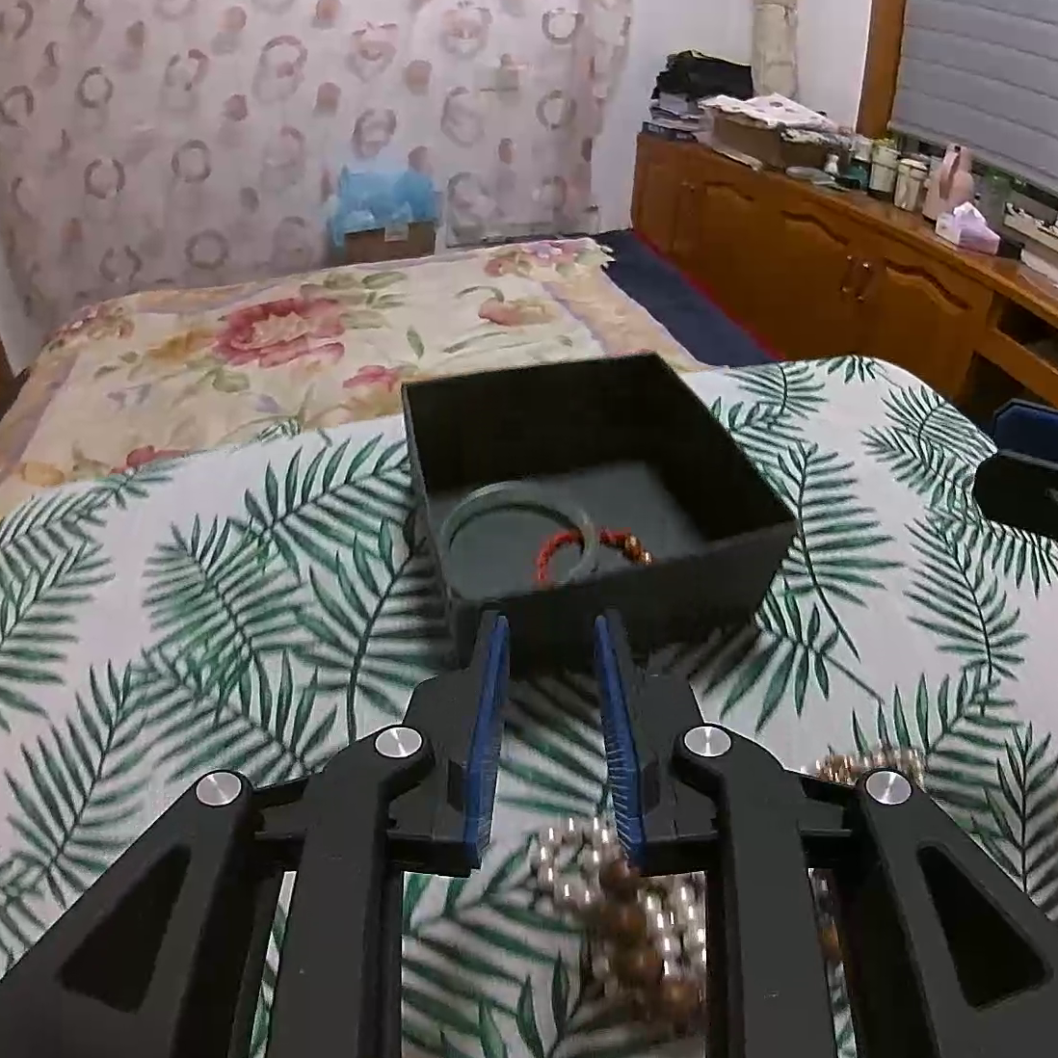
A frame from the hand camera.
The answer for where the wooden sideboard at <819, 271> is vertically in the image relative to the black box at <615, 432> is up.
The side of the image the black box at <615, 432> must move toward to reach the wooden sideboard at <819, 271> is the right.
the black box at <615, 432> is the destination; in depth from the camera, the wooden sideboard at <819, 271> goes closer
